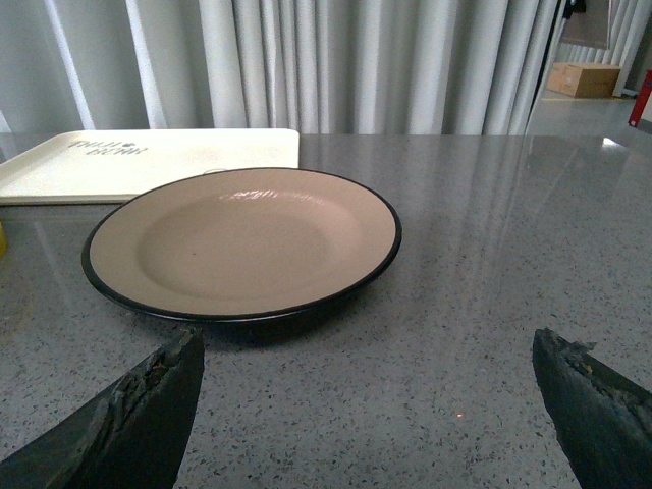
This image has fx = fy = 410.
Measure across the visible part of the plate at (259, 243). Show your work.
Real size ≈ 21.3 cm
Opposite edges: (81, 258), (400, 232)
Size in the image = √((400 − 81)² + (258 − 232)²) = 320 px
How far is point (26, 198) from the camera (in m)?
0.443
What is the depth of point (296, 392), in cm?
22.6
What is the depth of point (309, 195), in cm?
37.5
